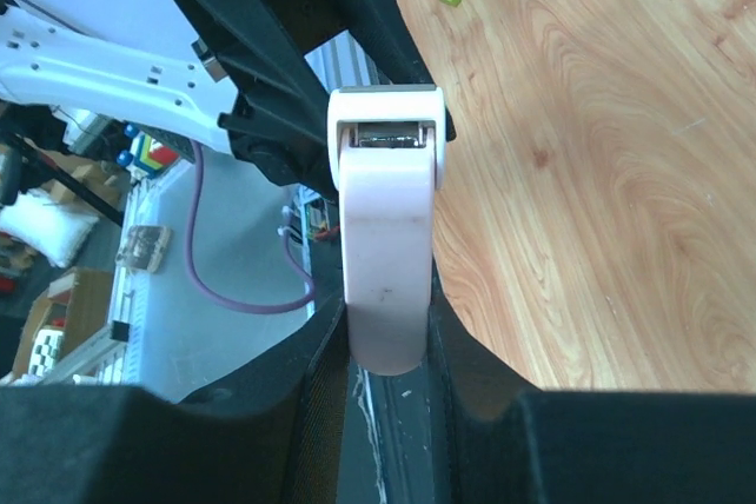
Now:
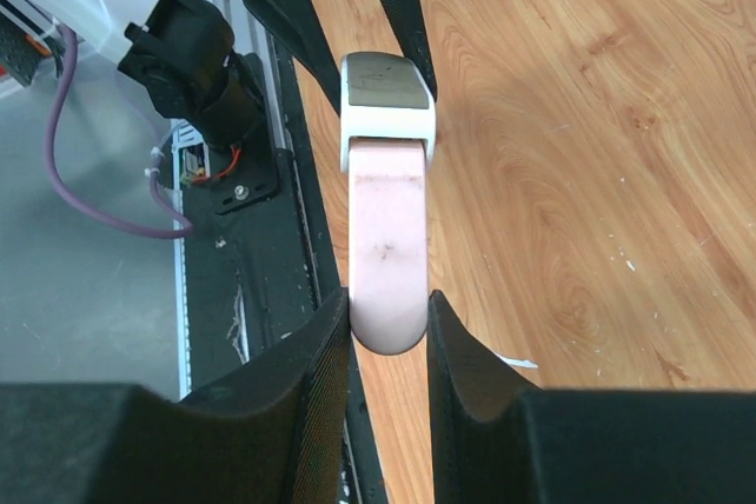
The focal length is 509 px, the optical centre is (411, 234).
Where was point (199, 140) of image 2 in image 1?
[318, 195]
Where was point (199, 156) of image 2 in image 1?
[322, 209]
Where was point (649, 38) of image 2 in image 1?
out of view
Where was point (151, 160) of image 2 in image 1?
[283, 219]
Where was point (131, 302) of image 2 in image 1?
hidden
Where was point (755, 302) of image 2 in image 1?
out of view
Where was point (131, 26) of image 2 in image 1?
[222, 116]
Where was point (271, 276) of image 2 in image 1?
hidden
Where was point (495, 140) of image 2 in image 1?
[610, 153]
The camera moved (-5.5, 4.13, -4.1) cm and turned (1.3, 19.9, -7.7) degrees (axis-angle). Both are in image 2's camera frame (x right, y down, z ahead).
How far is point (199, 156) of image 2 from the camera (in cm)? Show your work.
Match in image 1: (322, 209)
Lens distortion: small
Corrected for the turn = (322, 209) rotated by (-1.3, -19.9, 7.7) degrees = (124, 192)
Parallax in x = 124 - 199 = -75 px
Pixels from centre = 124 - 411 = -287 px
Depth = (focal length × move right - pixels from centre × move ahead) / parallax = (509 × (-5.5) - (-287) × (-4.1)) / (-75) = (-2799.5 - 1176.7) / (-75) = -3976.2 / (-75) = 53.0 cm
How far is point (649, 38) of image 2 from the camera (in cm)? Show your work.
Match in image 1: out of view, so can't triangulate
Depth by eye ≈ 43.4 cm
